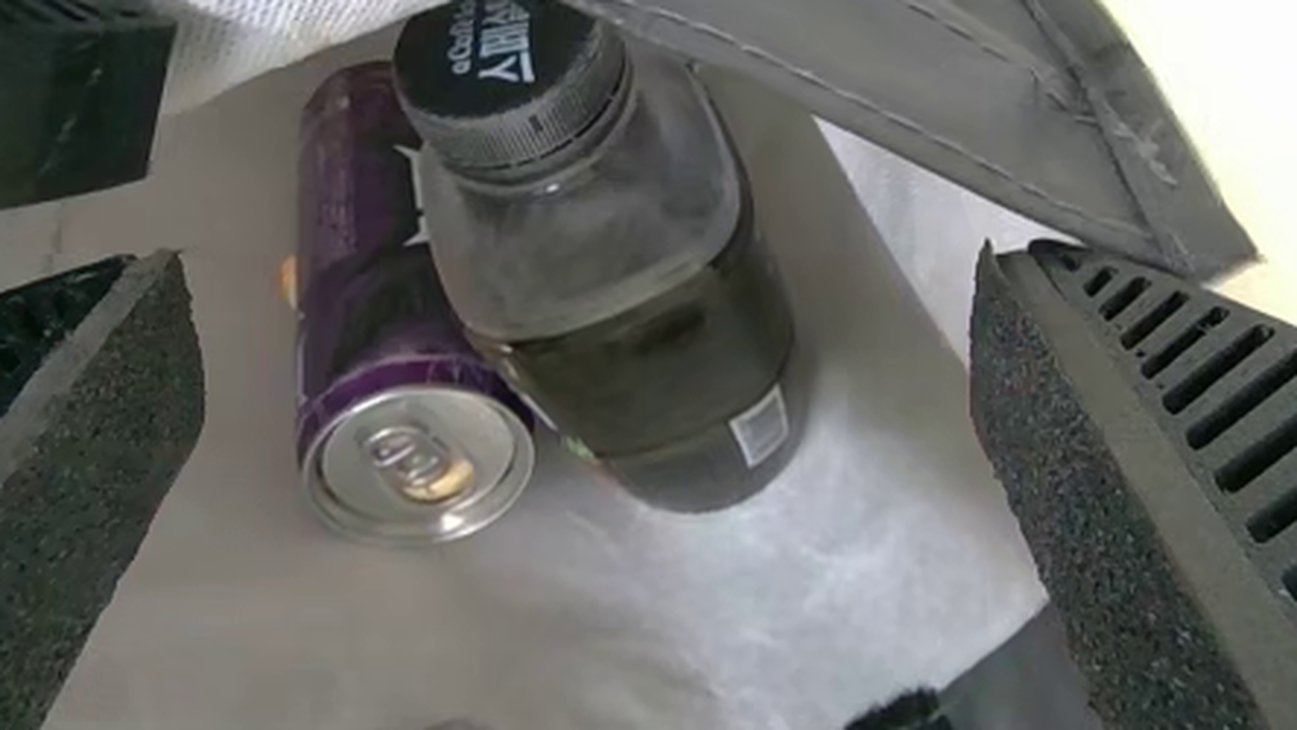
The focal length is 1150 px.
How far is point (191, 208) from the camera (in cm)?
37.3
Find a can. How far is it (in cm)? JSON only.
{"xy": [410, 427], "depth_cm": 26.9}
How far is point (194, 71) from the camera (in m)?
0.152
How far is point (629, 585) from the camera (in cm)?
30.3
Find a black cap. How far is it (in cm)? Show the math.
Pixel: (515, 89)
Edges: (398, 87), (623, 87)
Apparent size = 623 - 398 = 225 px
Physical size ≈ 4.0 cm
Distance from the camera = focal length × physical size / apparent size = 1150 × 4.0 / 225 = 20.4 cm
